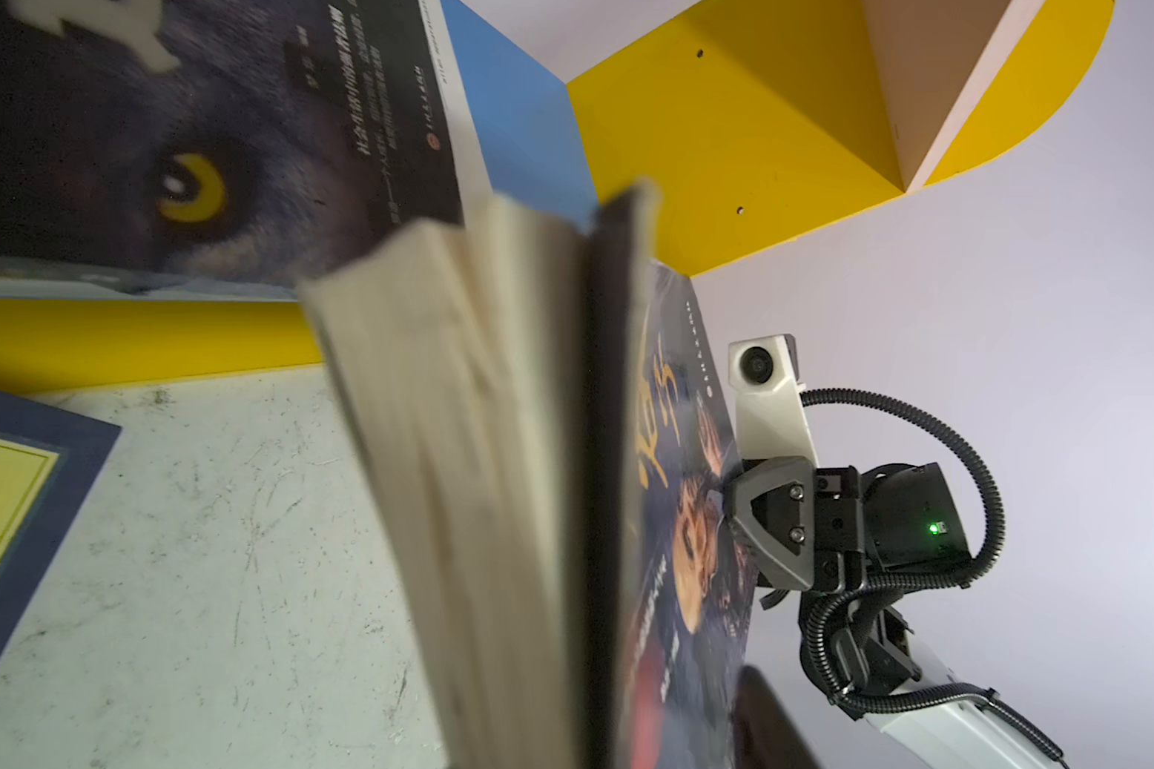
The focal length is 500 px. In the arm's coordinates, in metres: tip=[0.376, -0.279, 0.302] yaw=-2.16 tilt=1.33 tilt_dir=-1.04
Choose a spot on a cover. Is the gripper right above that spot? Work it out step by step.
Cover: at (196, 128)
Where the gripper would land: (32, 750)
Error right in the picture ≈ -0.088 m (measured in the arm's xy plane; from this camera angle, the point appears right of the landing spot)
Error up in the picture ≈ 0.119 m
Picture right, in the arm's axes = (cos(yaw), sin(yaw)) = (cos(-2.16), sin(-2.16)) = (-0.556, -0.831)
Picture up, in the arm's axes = (-sin(yaw), cos(yaw)) = (0.831, -0.556)
Move = error right · picture right + error up · picture up = -0.088 · (-0.556, -0.831) + 0.119 · (0.831, -0.556) = (0.148, 0.007) m
Target = tip + move = (0.376, -0.279) + (0.148, 0.007) = (0.524, -0.272) m
Length of the move = √(0.148² + 0.007²) = 0.148 m
Lined up (within 0.02 m)? 0.148 ≥ 0.02, so no
